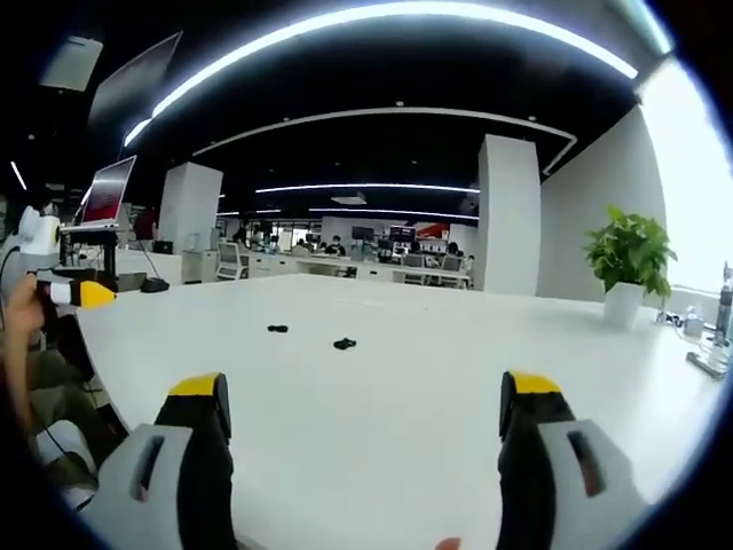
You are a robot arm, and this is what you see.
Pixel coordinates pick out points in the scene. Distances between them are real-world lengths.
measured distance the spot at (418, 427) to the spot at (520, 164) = 391 cm
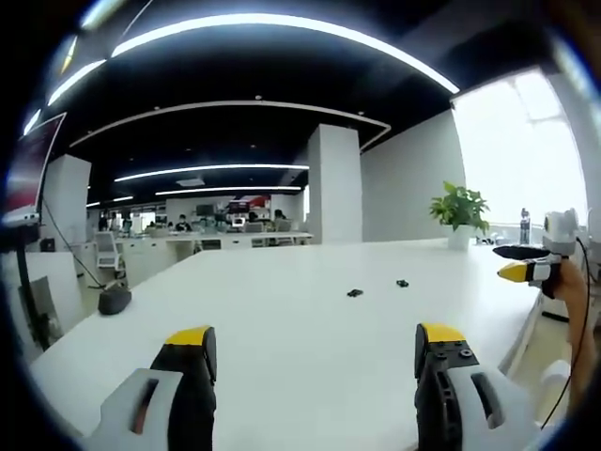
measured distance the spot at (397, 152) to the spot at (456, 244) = 287 cm
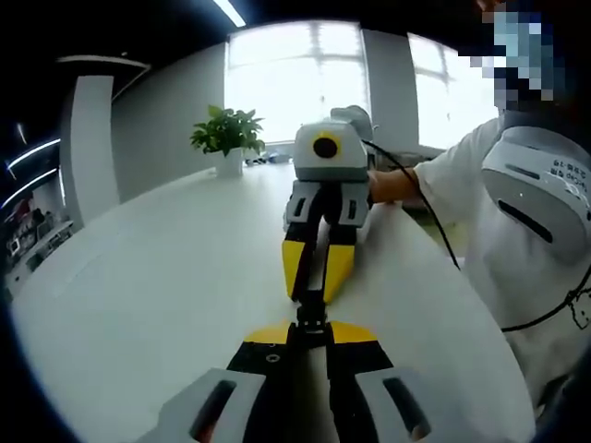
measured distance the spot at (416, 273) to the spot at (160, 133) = 323 cm
